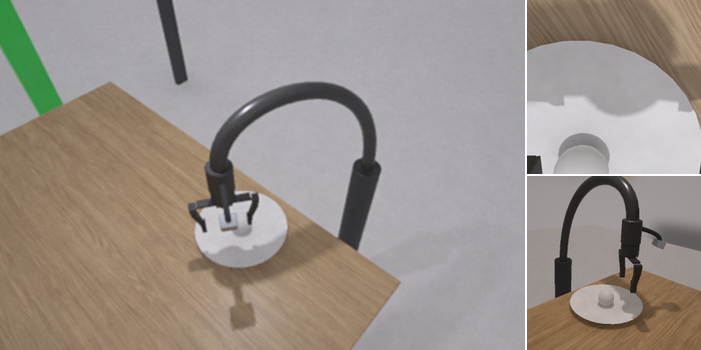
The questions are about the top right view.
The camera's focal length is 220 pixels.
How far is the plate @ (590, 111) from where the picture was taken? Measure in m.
0.243 metres
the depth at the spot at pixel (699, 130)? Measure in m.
0.231 metres
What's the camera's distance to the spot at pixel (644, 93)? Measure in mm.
229 millimetres
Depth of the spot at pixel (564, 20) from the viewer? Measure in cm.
22.2 centimetres
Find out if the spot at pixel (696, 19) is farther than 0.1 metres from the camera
yep
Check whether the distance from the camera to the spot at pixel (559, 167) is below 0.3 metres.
yep
